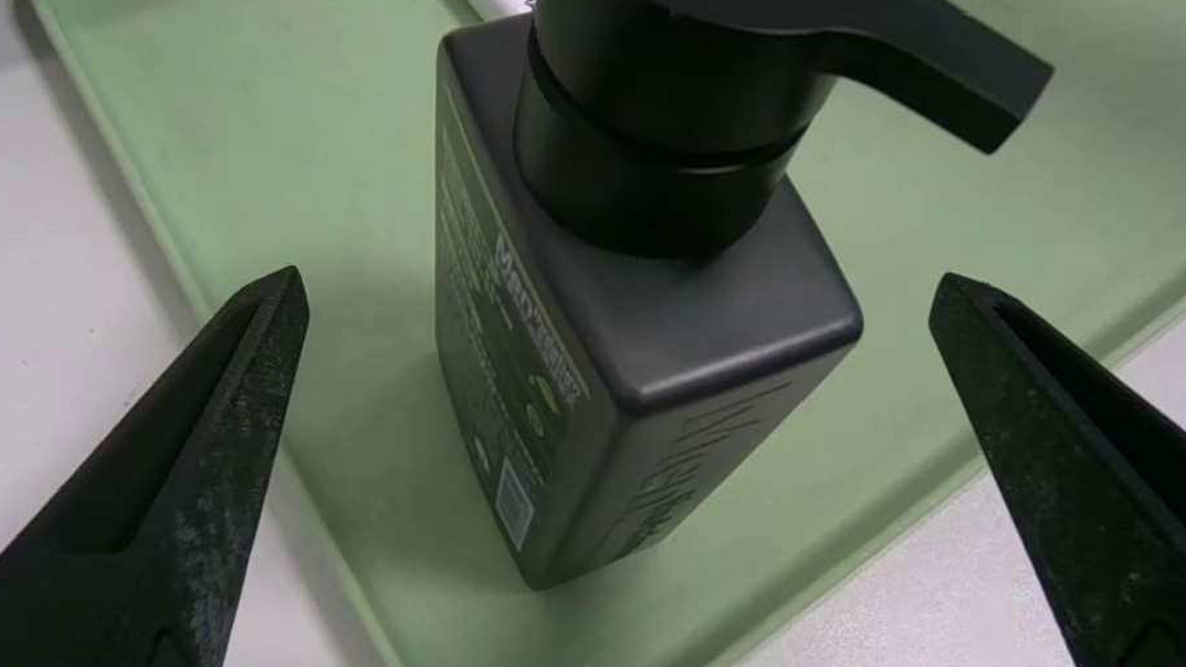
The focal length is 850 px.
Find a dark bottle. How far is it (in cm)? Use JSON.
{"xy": [647, 311], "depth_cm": 9.2}
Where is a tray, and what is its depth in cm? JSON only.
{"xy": [246, 4], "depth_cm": 24.4}
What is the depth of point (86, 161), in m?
0.22
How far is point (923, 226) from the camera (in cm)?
23.4
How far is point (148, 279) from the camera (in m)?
0.20
